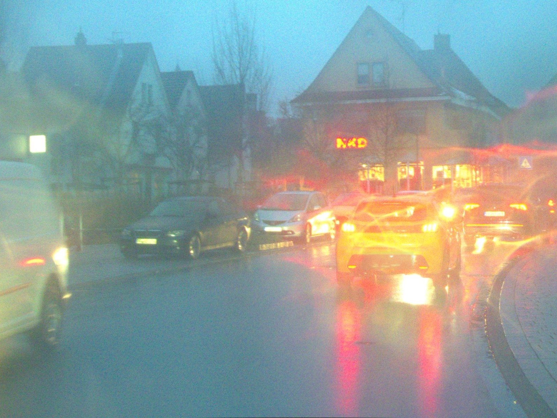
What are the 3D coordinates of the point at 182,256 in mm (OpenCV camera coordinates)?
(-2159, 1059, 26733)

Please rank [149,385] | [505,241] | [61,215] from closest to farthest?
[149,385] < [61,215] < [505,241]

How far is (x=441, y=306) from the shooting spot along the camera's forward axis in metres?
17.5

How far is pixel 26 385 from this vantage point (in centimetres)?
968

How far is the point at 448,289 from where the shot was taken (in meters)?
17.4

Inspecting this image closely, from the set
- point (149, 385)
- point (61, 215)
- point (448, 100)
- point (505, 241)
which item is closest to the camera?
point (149, 385)

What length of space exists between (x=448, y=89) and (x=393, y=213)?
57.8 m

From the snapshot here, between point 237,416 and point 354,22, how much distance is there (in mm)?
69106

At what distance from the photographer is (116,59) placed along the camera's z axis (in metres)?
73.8

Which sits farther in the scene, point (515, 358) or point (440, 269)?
point (440, 269)

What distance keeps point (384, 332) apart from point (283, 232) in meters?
16.8

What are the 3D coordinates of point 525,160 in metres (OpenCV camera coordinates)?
(13.88, -2.69, 66.86)

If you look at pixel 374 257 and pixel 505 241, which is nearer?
pixel 374 257

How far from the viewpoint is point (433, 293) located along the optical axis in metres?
17.4

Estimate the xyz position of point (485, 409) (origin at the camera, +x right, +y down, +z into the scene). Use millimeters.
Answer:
(1460, 1400, 8391)

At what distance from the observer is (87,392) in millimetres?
8948

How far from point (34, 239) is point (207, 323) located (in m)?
3.48

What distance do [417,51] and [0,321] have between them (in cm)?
6676

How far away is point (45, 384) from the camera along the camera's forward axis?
36.2 ft

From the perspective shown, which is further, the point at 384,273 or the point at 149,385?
the point at 384,273

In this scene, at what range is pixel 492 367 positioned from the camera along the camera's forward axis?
1018 centimetres

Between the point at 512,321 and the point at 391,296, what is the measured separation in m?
4.35

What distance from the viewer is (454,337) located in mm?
17268
